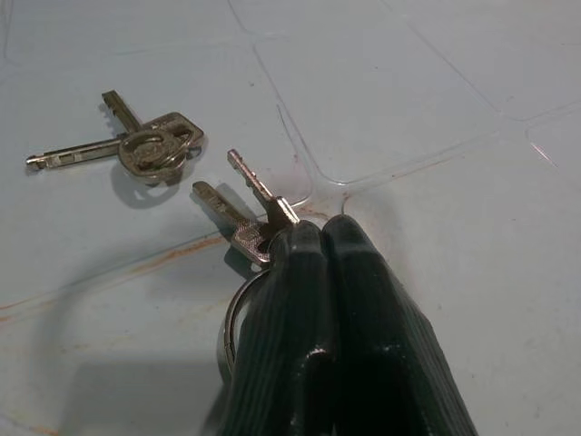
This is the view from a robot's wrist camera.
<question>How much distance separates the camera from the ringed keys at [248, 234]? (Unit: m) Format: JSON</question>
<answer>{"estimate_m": 0.114}</answer>
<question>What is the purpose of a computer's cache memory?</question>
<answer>It stores frequently used data so that the processor can retrieve it more quickly.</answer>
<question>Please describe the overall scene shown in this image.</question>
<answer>Two small groups of metallic keys lie on a pale, scratched surface marked with faint lines and brownish stains. A dark gripper with two ribbed fingers extends from the bottom edge, its tips beside one of the groups. Part of a thin metal ring is visible to the left of the fingers.</answer>
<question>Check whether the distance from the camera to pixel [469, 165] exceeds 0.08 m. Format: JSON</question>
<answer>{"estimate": true}</answer>
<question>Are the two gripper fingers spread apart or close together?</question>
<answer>Close together</answer>
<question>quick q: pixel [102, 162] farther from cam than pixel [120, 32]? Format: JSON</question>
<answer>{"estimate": false}</answer>
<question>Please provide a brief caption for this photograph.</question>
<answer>Metal keys beneath a dark gripper</answer>
